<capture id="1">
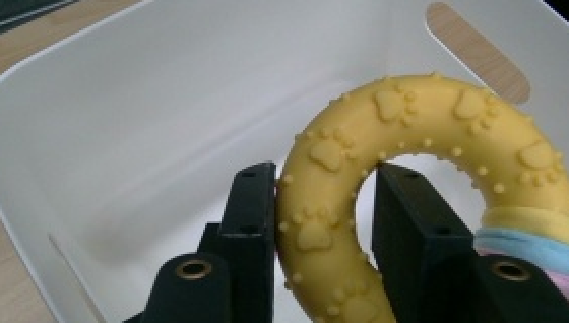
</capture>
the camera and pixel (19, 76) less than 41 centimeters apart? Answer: Yes
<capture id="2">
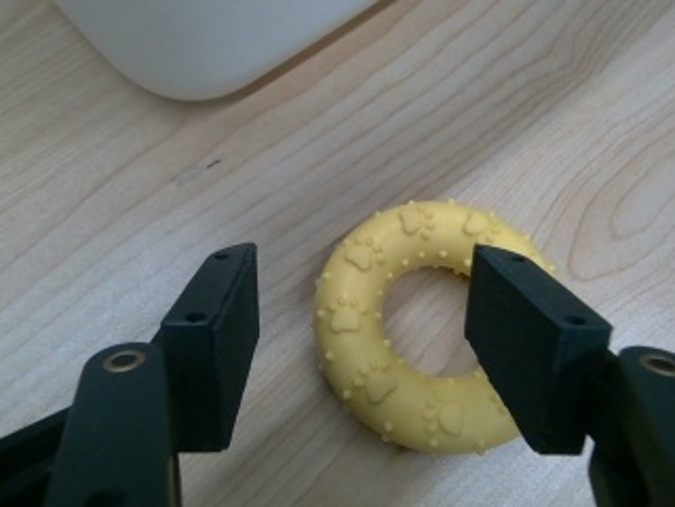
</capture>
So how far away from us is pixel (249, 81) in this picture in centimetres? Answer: Roughly 15.7 centimeters
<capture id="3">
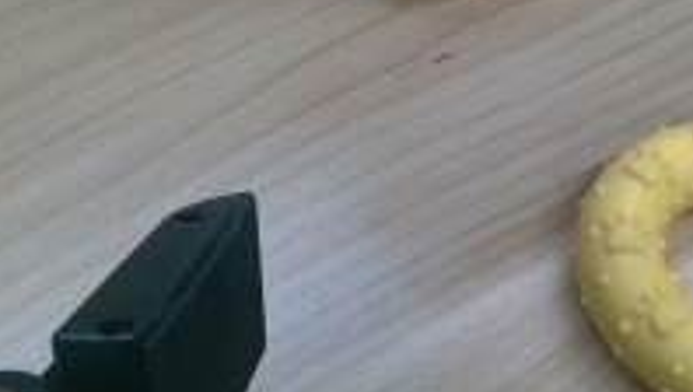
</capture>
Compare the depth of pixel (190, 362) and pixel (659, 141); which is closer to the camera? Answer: Pixel (190, 362)
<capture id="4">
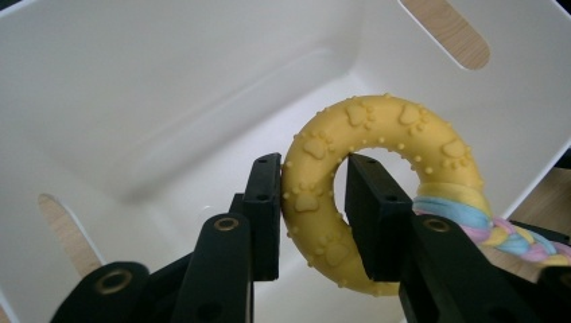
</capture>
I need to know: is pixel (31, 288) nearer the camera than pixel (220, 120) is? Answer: Yes
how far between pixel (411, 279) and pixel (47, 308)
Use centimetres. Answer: Roughly 11.8 centimeters
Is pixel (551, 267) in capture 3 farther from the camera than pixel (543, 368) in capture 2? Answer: Yes
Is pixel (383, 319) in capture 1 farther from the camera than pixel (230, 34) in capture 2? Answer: No
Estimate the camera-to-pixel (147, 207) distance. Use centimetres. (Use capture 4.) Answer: Roughly 23.3 centimeters
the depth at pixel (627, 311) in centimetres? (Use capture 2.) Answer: Roughly 14.4 centimeters
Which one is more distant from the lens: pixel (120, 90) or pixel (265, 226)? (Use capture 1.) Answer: Pixel (120, 90)
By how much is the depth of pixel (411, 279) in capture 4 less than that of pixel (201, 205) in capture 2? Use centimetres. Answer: 8.1 centimeters
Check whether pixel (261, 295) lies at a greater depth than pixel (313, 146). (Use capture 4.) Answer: Yes
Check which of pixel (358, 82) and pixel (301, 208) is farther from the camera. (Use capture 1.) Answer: Pixel (358, 82)
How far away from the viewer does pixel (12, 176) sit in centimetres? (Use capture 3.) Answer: Roughly 18.9 centimeters
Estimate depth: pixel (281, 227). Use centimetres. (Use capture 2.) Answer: Roughly 14.9 centimeters
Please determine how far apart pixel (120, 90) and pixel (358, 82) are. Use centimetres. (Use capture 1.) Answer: Roughly 19.9 centimeters
